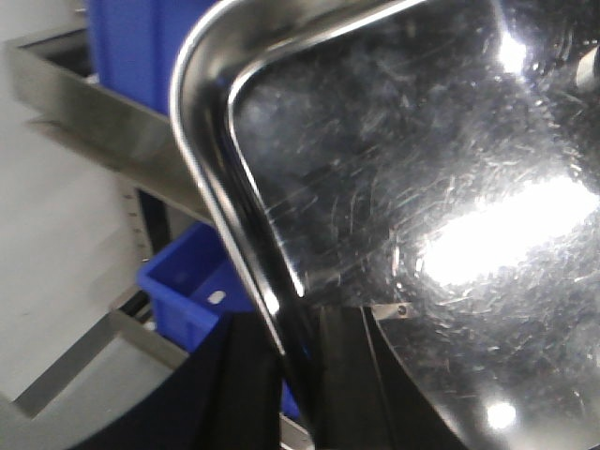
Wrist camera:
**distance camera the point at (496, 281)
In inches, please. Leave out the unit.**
5.9

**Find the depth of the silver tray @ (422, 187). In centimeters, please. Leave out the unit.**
14.8

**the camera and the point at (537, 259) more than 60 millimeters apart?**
yes

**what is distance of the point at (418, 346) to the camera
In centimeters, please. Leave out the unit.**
15.2

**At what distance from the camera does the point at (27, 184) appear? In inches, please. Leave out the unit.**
30.3

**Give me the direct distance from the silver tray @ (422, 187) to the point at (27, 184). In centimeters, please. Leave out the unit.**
78.1

